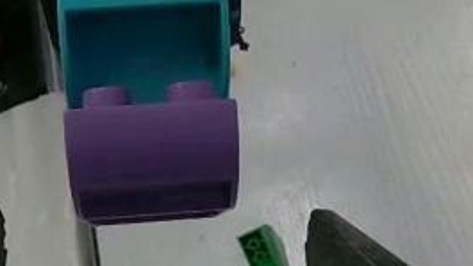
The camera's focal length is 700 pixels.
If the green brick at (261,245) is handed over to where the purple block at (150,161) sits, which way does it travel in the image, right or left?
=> left
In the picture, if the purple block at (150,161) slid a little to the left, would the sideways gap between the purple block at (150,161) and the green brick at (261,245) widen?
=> yes
